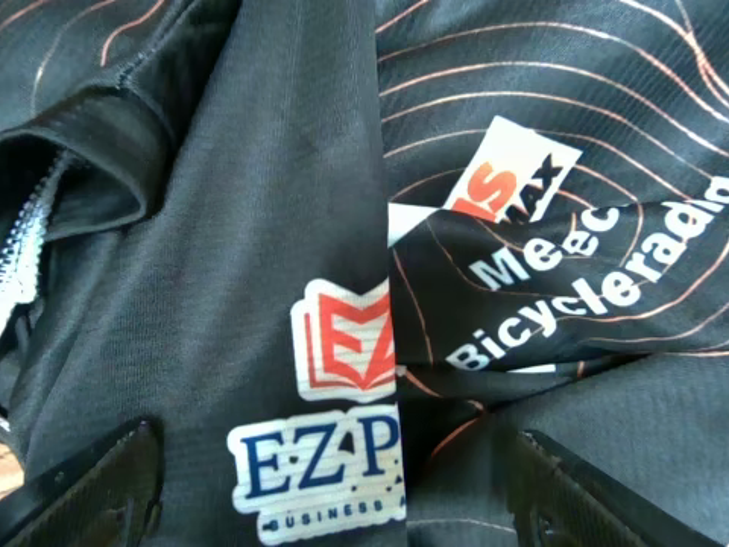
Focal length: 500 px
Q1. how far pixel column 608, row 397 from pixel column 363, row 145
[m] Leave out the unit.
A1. 0.075

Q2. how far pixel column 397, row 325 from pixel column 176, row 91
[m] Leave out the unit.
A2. 0.066

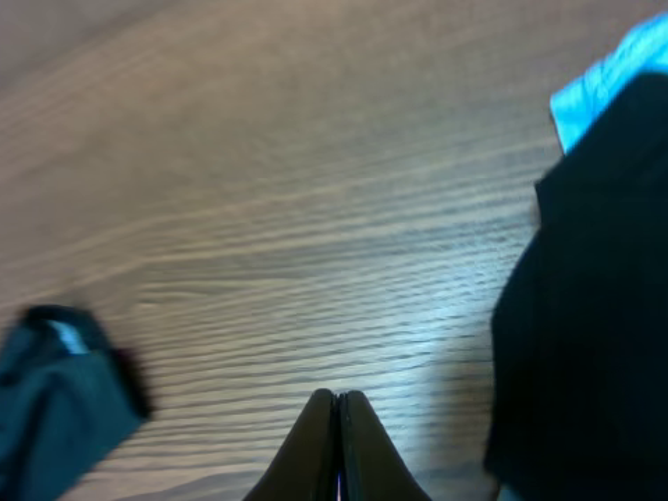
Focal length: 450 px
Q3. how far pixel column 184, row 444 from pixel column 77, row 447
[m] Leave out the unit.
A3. 0.059

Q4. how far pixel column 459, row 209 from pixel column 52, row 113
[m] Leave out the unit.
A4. 0.253

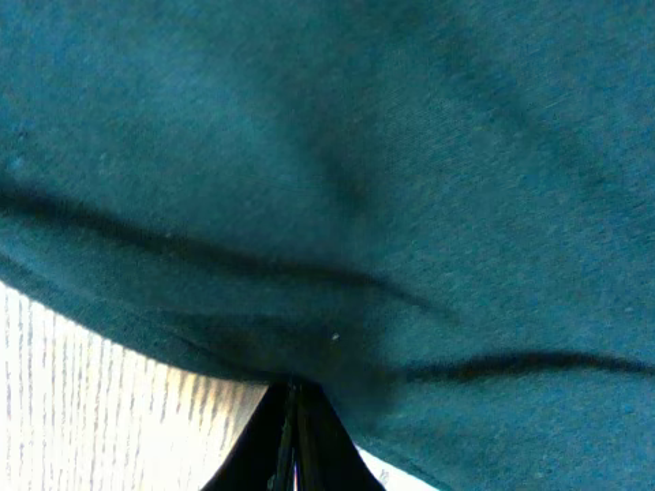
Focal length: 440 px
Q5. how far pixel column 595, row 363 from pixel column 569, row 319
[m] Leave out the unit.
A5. 0.013

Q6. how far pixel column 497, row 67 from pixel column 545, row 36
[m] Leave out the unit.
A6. 0.008

